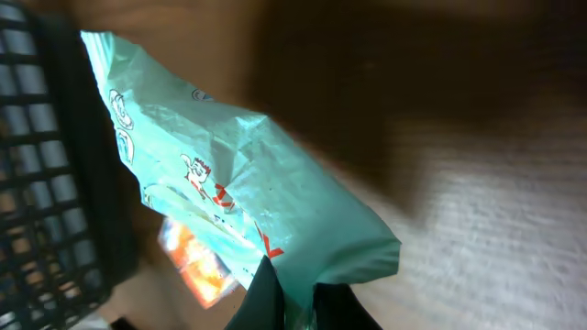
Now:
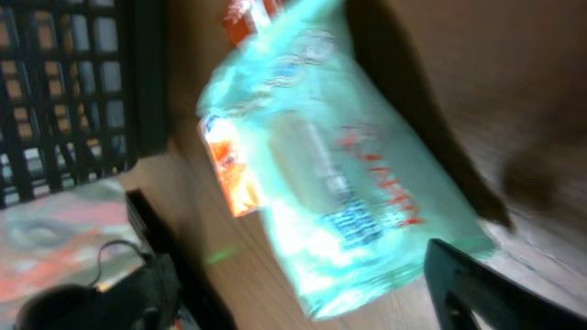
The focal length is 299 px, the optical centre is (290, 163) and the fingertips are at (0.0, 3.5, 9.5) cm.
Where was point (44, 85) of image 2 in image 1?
[7, 246]
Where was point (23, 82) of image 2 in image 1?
out of view
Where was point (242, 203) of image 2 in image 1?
[210, 292]
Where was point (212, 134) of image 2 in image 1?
[170, 241]
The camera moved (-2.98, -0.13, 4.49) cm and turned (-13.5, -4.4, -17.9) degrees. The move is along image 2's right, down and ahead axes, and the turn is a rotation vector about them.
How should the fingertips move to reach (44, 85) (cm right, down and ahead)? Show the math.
In image 1: (7, 246)
Lens distortion: small, but there's too little parallax to triangulate reliably
Depth ~ 23.9 cm
Right of the camera ~ -20.0 cm
Down from the camera ~ -6.3 cm
Offset = (right, down, depth) - fingertips = (-20.0, -6.3, 23.9) - (0.0, 3.5, 9.5) = (-20.0, -9.8, 14.4) cm
Between the fingers? no
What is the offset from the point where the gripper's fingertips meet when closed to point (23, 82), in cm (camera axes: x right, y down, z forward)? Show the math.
In image 1: out of view, so can't triangulate
Depth ~ 22.9 cm
Right of the camera ~ -20.8 cm
Down from the camera ~ -6.3 cm
Offset = (right, down, depth) - fingertips = (-20.8, -6.3, 22.9) - (0.0, 3.5, 9.5) = (-20.8, -9.8, 13.4) cm
Between the fingers? no
